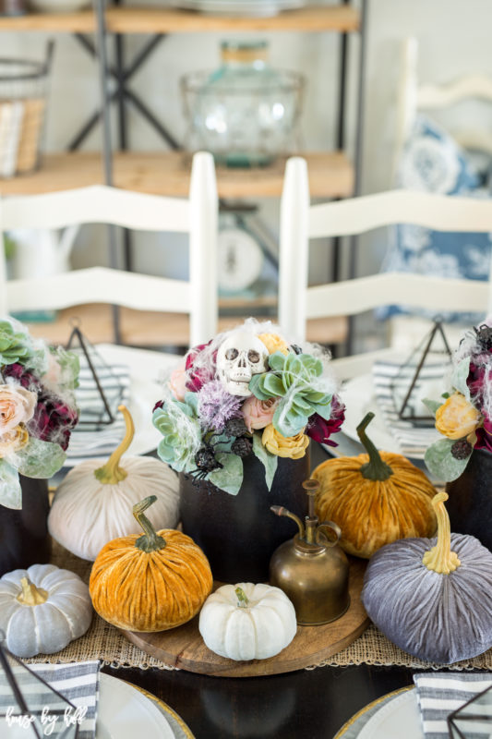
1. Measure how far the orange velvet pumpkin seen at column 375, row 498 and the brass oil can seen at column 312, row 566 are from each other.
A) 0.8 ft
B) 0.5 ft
B
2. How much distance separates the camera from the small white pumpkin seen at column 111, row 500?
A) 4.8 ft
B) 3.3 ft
A
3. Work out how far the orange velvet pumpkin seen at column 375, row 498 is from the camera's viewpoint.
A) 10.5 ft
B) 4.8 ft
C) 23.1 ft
B
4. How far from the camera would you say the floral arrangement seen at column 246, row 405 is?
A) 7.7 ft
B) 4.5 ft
B
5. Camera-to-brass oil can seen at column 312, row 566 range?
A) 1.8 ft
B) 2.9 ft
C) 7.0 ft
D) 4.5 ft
D
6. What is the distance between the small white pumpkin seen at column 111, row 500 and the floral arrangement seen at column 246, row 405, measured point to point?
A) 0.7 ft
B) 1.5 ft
A
